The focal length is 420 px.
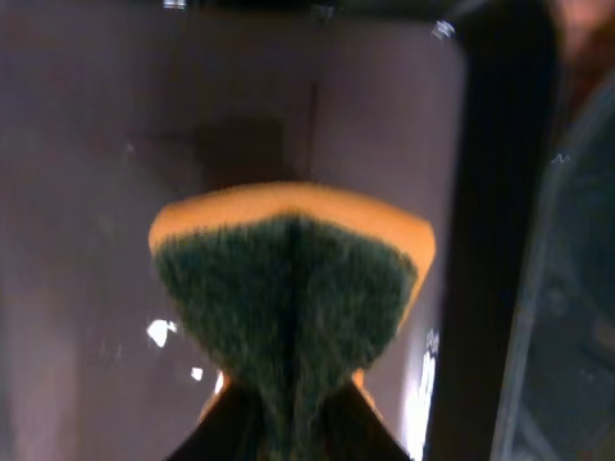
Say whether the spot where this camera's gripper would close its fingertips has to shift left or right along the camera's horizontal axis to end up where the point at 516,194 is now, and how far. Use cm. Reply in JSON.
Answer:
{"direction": "right", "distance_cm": 7.0}

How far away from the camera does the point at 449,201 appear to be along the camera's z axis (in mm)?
159

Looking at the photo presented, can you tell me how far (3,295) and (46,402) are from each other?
43 millimetres

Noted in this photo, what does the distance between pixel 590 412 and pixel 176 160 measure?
207mm

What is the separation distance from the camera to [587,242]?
172mm

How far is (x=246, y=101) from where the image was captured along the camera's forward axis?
0.453 feet

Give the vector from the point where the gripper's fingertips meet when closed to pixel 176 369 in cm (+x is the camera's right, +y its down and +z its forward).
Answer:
(-4.4, 1.8, 5.7)

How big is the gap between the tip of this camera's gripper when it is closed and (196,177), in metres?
0.076

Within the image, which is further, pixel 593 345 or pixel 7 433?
pixel 593 345

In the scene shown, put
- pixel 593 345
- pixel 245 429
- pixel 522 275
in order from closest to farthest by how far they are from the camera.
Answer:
pixel 245 429
pixel 522 275
pixel 593 345

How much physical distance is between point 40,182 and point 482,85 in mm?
152

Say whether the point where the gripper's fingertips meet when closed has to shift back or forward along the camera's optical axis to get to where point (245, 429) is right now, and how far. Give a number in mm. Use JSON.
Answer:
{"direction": "back", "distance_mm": 33}

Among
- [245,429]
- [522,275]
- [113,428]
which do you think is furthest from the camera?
[113,428]

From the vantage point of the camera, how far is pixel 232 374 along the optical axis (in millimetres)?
71

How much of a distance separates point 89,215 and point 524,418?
195 millimetres

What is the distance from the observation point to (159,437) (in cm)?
15.6

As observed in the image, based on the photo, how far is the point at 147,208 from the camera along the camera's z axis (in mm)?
139

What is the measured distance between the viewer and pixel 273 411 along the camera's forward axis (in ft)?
0.224

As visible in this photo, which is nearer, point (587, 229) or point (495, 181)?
point (495, 181)

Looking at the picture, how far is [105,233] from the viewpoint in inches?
5.43

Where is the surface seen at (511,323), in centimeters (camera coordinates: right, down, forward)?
(6.5, 3.0, 13.5)

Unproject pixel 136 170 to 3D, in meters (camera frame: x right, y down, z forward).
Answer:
(-0.057, -0.020, 0.136)

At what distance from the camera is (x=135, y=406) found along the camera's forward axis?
15.2 centimetres

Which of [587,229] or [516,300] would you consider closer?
[516,300]

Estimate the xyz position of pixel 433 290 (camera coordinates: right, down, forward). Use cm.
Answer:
(4.9, 2.3, 16.5)

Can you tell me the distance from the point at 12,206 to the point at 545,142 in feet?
0.544

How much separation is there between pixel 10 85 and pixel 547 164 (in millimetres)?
164
